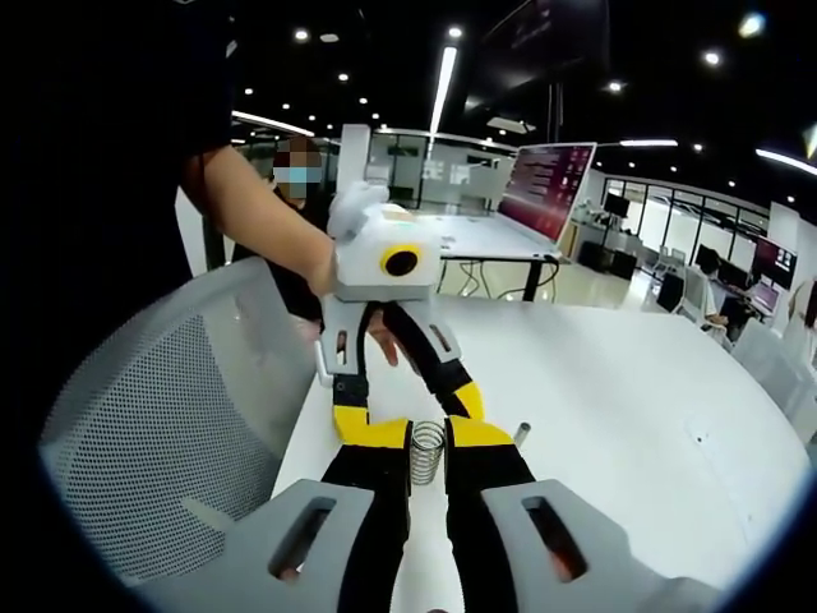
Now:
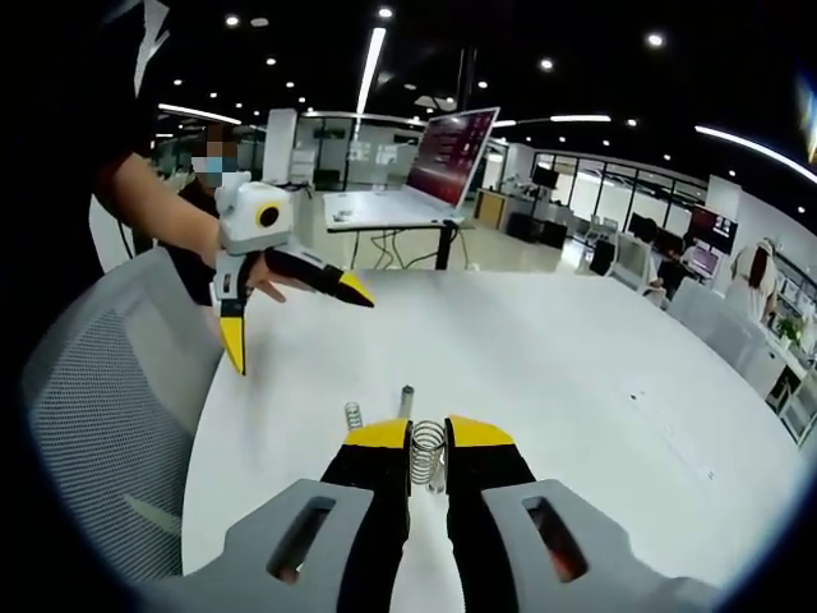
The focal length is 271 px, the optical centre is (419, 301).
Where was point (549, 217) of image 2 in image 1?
[619, 247]
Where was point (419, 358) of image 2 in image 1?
[519, 392]
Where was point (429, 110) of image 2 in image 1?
[502, 132]
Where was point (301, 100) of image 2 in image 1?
[375, 116]
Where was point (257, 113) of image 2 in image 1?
[330, 126]
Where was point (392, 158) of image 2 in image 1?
[465, 179]
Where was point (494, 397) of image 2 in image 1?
[585, 434]
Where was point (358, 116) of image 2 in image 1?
[431, 135]
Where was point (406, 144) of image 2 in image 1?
[479, 165]
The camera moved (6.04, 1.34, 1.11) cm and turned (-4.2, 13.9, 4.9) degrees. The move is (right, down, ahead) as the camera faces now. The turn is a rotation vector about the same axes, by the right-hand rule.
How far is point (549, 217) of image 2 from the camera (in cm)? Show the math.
Match in image 1: (619, 247)
Lens distortion: too large to triangulate
Estimated depth ~ 475.9 cm
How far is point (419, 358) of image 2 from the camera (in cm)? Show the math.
Match in image 1: (519, 392)
Lens distortion: too large to triangulate
Estimated depth ~ 36.6 cm
